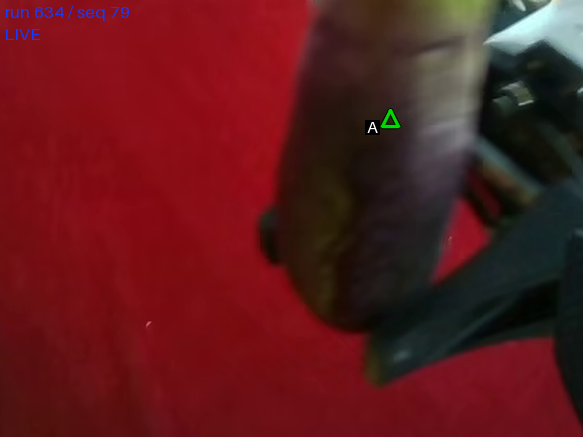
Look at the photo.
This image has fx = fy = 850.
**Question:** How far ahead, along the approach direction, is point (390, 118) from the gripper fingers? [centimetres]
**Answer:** 4.2

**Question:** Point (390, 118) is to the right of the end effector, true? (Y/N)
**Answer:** Y

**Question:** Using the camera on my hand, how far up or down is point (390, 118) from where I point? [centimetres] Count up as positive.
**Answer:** 0.9

